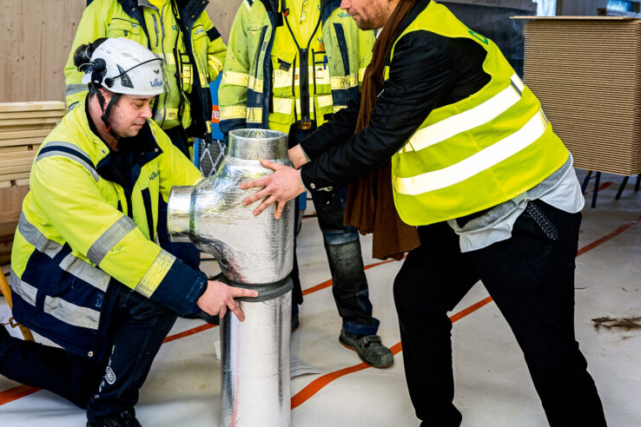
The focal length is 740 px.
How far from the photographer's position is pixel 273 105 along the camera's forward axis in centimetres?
333

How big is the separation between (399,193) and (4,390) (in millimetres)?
1761

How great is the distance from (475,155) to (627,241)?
3.88 m

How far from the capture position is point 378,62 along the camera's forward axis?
2.34 metres

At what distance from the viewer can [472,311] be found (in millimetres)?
4035

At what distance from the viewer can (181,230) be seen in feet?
7.66

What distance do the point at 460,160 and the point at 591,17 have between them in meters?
2.11

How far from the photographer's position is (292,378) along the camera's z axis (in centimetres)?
312

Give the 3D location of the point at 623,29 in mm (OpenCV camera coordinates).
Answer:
(1463, -894, 3678)

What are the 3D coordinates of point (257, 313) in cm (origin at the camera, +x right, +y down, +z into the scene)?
(-20, 32, 239)

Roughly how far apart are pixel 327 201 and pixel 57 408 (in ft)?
4.20

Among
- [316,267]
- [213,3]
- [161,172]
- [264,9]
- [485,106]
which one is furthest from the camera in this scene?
[213,3]

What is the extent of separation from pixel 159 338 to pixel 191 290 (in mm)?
344

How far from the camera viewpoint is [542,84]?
406 centimetres

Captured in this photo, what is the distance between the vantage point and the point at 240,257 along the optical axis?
7.65 ft

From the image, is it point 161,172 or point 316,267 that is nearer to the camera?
point 161,172

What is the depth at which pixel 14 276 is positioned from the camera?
2517 millimetres

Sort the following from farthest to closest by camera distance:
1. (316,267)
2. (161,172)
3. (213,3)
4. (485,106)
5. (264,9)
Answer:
(213,3) → (316,267) → (264,9) → (161,172) → (485,106)

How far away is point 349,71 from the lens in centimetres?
323

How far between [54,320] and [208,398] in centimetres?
76

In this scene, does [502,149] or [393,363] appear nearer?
[502,149]

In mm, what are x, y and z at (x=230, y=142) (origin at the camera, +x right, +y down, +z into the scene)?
(-284, -223, 2335)

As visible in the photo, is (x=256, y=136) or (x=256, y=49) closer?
(x=256, y=136)
